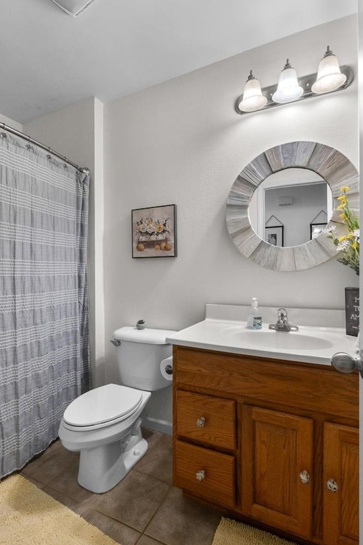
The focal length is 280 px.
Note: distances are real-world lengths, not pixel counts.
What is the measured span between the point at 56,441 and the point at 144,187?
6.06 feet

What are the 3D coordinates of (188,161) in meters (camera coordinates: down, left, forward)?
(-0.71, -0.04, 1.86)

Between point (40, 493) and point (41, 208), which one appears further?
point (41, 208)

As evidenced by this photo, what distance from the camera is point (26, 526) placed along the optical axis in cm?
120

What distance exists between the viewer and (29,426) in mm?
1625

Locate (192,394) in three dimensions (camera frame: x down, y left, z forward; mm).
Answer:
(556, -47, 1257)

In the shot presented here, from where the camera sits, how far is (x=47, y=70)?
1840 mm

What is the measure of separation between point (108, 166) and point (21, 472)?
207 cm

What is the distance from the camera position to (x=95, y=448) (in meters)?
1.40

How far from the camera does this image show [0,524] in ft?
3.95

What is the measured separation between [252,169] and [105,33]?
1087mm

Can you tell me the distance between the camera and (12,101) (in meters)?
2.14

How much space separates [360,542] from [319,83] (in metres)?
1.77

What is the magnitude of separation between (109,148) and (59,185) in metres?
0.52

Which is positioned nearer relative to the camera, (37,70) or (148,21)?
(148,21)

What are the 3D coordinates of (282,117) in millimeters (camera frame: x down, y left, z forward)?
(-853, -559, 1607)

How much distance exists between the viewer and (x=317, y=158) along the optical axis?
4.96 feet

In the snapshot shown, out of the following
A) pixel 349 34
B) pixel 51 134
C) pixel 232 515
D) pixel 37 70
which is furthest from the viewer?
pixel 51 134

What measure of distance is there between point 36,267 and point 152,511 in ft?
4.74

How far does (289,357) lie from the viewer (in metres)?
1.05

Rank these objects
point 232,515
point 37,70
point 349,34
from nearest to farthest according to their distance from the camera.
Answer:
point 232,515
point 349,34
point 37,70

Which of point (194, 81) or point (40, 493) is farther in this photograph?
point (194, 81)

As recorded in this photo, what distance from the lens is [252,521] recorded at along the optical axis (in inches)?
47.8
